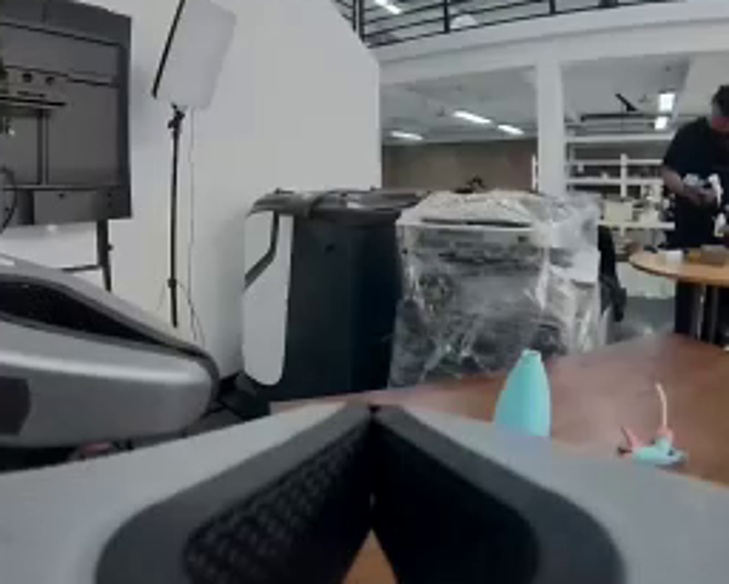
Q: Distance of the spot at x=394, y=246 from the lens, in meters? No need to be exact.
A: around 1.68 m
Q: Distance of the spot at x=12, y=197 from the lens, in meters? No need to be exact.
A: around 0.93 m
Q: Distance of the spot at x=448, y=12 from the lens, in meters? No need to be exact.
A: around 3.79 m
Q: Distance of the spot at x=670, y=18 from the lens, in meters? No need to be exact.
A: around 2.60 m
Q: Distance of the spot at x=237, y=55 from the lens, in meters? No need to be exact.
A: around 1.72 m
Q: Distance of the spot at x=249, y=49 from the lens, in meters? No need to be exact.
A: around 1.77 m
